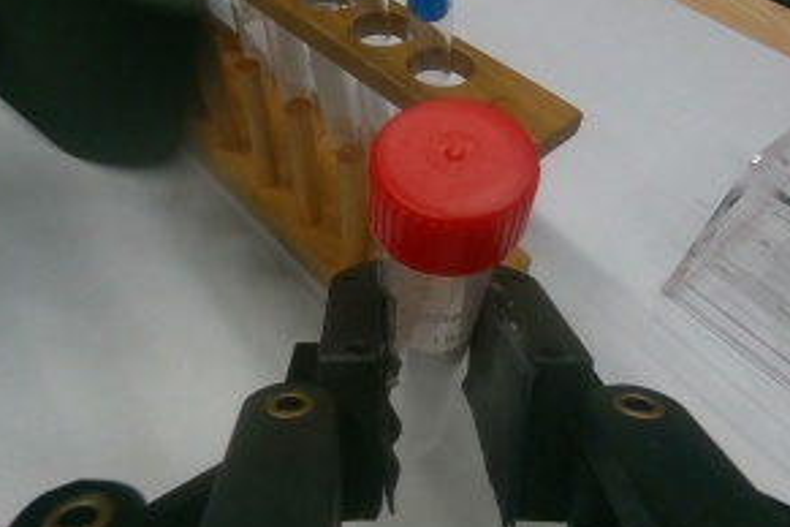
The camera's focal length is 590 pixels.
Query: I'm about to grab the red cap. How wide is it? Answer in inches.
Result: 0.7 inches.
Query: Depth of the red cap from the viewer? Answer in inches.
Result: 2.3 inches.
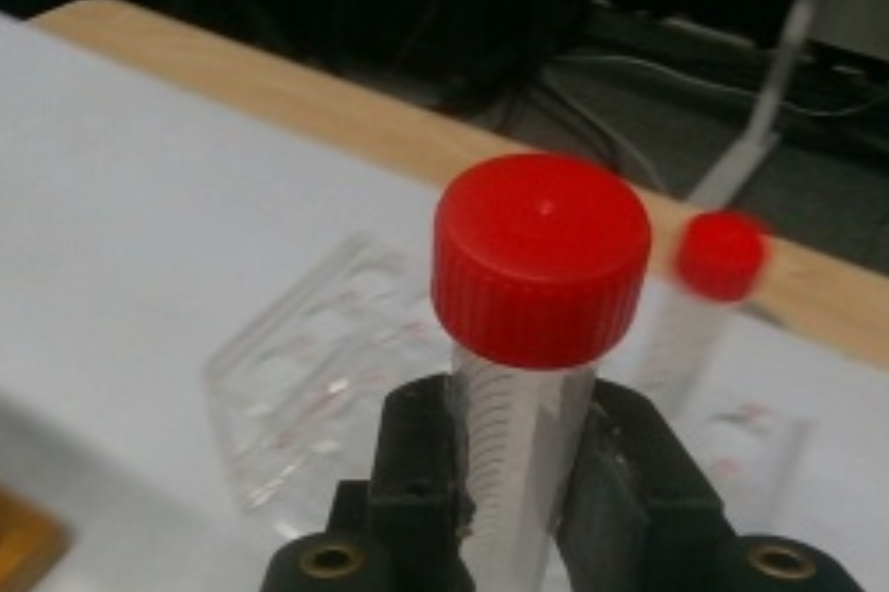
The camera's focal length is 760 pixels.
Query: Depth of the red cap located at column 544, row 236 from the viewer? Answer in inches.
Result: 2.3 inches.
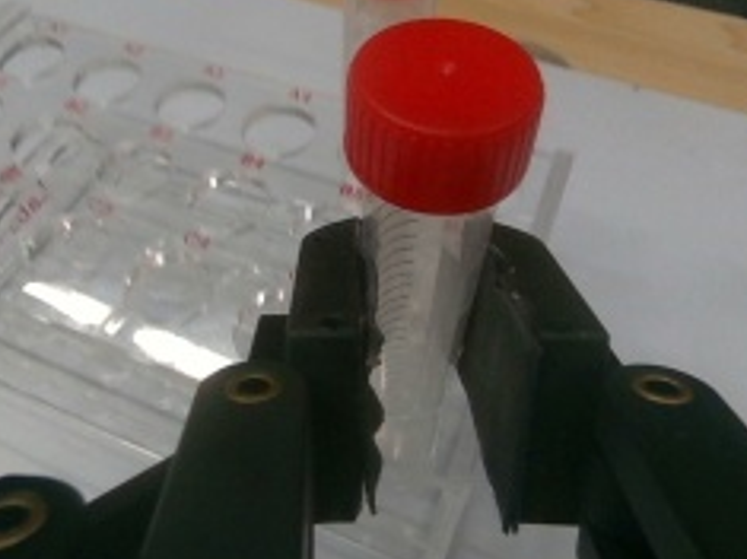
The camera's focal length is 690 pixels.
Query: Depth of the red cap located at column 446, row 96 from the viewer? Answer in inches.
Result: 2.3 inches.
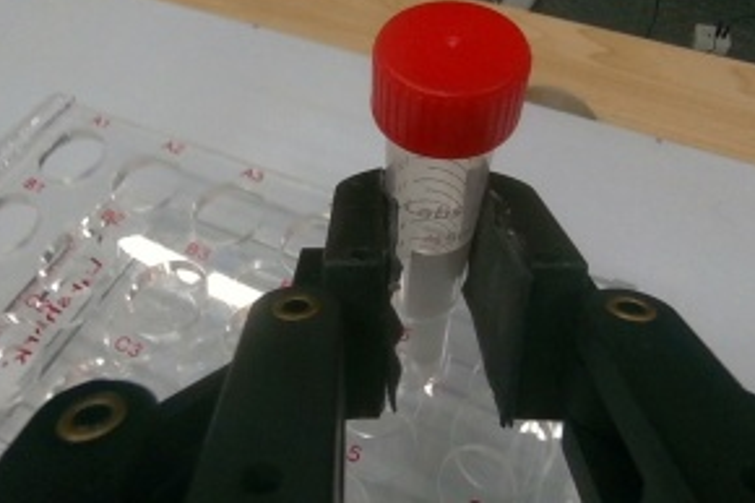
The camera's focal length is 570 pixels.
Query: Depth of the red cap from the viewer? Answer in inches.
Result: 2.3 inches.
